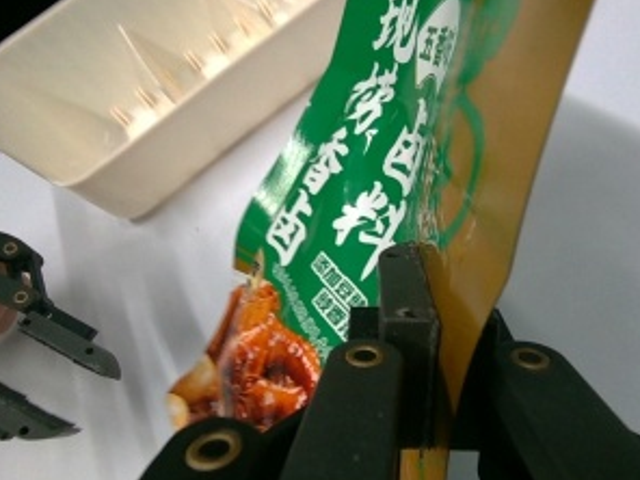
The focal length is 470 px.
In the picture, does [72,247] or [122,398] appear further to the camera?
[72,247]

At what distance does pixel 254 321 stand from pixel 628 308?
14.8cm

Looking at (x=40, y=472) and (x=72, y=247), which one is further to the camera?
(x=72, y=247)

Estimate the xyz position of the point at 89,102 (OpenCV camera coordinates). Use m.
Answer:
(-0.181, -0.109, 0.394)

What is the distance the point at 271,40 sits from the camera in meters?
0.288

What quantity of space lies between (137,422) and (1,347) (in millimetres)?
150

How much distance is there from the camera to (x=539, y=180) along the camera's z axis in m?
0.208

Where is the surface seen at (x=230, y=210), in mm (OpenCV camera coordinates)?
(-54, -18, 299)

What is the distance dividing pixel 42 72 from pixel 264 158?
0.624ft

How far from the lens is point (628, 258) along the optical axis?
0.561 ft

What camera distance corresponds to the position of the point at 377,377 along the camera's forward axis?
65mm

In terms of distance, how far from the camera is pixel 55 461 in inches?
10.03

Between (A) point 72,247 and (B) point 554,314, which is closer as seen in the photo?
(B) point 554,314

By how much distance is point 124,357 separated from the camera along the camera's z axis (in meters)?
0.272

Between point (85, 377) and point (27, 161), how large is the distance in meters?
0.130

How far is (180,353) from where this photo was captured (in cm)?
25.4

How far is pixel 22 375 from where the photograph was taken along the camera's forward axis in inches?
12.04

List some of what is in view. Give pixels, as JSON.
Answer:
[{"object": "pouch", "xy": [390, 169]}]
